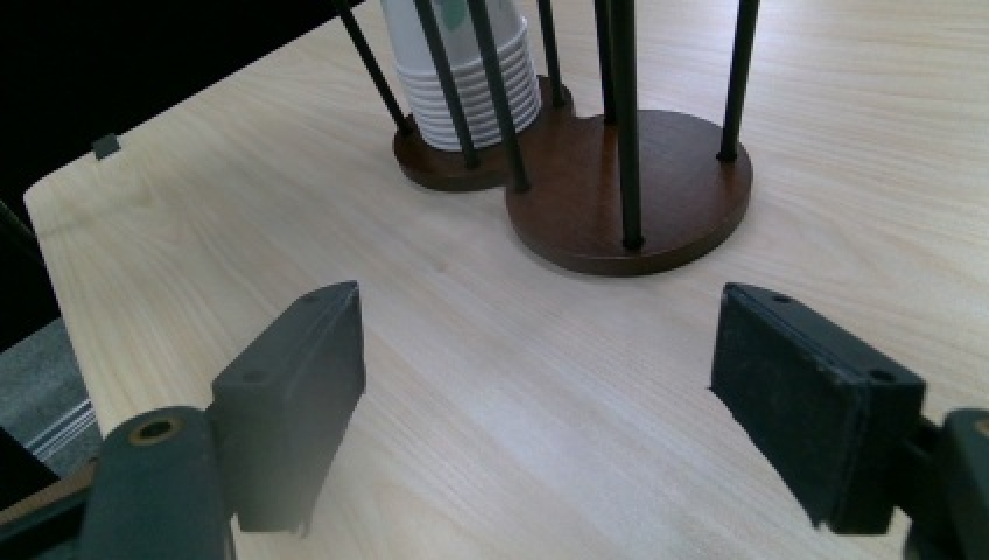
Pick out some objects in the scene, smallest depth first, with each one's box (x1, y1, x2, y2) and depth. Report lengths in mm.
dark wooden cup holder: [376, 0, 758, 275], 175 mm
white paper cup: [383, 0, 525, 75], 240 mm

